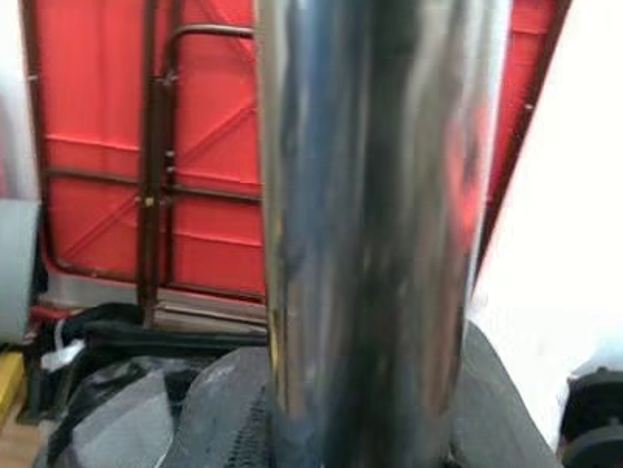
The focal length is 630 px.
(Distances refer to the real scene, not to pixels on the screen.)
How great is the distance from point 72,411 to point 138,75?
564 mm

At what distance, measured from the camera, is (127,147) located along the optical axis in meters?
1.12

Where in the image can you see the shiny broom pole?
[380, 222]

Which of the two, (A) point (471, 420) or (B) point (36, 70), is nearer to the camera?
(A) point (471, 420)

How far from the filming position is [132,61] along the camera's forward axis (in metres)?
1.06

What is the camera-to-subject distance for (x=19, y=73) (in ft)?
3.71

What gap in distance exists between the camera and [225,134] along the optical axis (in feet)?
3.61

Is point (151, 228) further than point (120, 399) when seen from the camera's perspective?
Yes

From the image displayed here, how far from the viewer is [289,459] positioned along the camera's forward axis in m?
0.06

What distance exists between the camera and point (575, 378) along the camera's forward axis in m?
1.23

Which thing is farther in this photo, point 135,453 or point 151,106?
point 151,106

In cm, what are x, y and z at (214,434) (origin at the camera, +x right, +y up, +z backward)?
(-1.0, -2.2, -6.6)

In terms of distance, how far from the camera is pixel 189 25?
98.1cm

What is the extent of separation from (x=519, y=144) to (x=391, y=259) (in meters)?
1.10

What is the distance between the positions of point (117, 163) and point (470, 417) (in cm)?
114.2

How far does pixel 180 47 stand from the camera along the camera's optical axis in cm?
103.4

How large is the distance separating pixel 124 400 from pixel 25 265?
37.0 centimetres

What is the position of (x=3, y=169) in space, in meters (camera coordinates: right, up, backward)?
(-0.607, 0.127, -1.210)
